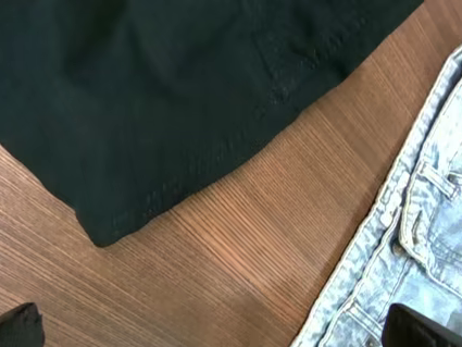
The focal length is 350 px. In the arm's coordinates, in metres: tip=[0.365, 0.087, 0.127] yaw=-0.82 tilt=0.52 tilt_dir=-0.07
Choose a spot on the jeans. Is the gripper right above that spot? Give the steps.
Jeans: at (458, 239)
Going straight down, the gripper lands at: (129, 227)
Gap right in the image ≈ 0.302 m
Gap up in the image ≈ -0.029 m
Image right, in the arm's axes = (cos(yaw), sin(yaw)) = (cos(-0.82), sin(-0.82)) = (0.682, -0.731)
Image up, in the arm's axes = (-sin(yaw), cos(yaw)) = (0.731, 0.682)
Move = gap right * image right + gap up * image up = 0.302 * (0.682, -0.731) + (-0.029) * (0.731, 0.682) = (0.185, -0.241) m
New position = tip + move = (0.365, 0.087) + (0.185, -0.241) = (0.550, -0.154) m
Length of the move = sqrt(0.185^2 + (-0.241)^2) = 0.304 m
Lined up (within 0.02 m)? 0.304 >= 0.02, so no
